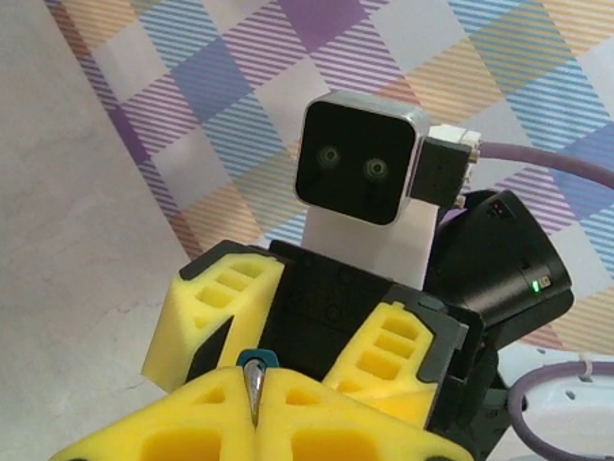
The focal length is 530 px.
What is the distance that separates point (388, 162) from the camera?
0.634 feet

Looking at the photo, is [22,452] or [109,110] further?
[109,110]

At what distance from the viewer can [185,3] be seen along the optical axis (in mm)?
698

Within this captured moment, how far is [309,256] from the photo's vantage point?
0.21 meters

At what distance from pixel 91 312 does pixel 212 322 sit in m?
0.32

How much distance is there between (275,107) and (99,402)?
0.44 m

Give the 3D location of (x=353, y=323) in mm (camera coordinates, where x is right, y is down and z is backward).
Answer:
(17, 34, -203)

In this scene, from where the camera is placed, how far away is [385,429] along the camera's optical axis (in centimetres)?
7.3

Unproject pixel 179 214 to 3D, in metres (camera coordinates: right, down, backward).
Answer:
(-0.181, -0.022, -0.742)

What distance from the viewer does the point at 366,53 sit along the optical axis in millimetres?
680

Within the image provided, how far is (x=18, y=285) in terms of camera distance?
1.211ft

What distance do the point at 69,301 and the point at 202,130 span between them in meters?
0.37

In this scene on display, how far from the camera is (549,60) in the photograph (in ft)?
2.15

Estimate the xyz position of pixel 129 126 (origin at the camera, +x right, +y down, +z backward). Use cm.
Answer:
(-25.4, -14.8, -73.4)

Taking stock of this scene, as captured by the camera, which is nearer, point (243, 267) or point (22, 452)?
point (243, 267)

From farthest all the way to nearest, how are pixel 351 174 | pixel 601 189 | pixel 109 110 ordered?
1. pixel 109 110
2. pixel 601 189
3. pixel 351 174

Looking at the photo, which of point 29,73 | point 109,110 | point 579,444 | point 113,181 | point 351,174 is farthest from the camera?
point 109,110

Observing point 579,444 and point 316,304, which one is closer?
point 316,304

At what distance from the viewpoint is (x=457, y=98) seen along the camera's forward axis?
676mm

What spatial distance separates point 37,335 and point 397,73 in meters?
0.52

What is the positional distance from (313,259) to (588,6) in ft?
1.99

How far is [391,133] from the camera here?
189mm

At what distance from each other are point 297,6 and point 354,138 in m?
0.55
